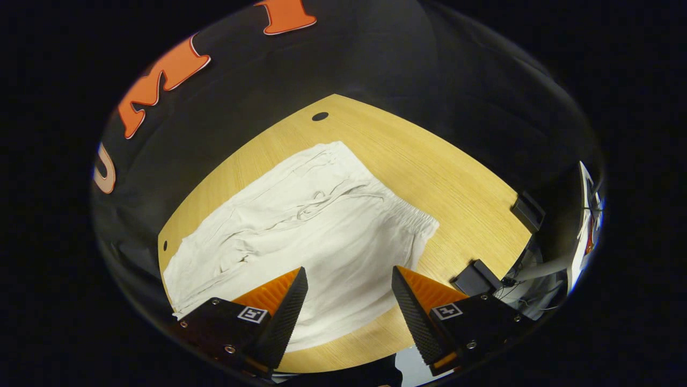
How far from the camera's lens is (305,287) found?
0.132 metres

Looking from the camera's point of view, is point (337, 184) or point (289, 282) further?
point (337, 184)

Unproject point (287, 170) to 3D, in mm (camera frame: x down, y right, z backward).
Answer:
(-68, -125, -356)

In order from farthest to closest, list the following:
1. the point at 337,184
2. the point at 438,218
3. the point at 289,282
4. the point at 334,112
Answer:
1. the point at 334,112
2. the point at 337,184
3. the point at 438,218
4. the point at 289,282

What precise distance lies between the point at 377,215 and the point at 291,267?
0.158 meters

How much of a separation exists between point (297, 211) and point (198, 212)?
0.365m

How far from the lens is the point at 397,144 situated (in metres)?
0.354

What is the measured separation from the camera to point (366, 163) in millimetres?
337

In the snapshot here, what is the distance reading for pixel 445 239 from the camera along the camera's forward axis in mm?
221

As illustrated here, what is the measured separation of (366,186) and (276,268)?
214 millimetres

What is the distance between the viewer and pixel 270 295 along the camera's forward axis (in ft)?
0.296

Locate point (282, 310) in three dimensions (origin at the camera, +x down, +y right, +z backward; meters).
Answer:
(0.076, -0.037, -0.076)

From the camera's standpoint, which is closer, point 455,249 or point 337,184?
point 455,249

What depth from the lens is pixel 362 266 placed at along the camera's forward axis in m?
0.211

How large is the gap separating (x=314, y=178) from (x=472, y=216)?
298 mm

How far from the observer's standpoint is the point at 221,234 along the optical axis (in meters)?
0.302

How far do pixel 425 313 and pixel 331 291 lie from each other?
162mm

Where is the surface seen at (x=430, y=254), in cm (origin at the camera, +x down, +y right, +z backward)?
(9.3, 12.4, -21.4)

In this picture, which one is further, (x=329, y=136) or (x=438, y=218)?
(x=329, y=136)

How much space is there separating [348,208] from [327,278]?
12.6 centimetres

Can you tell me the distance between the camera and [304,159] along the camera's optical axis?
0.351 metres

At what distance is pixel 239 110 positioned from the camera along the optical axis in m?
0.395

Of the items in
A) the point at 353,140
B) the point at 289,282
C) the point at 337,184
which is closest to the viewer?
the point at 289,282
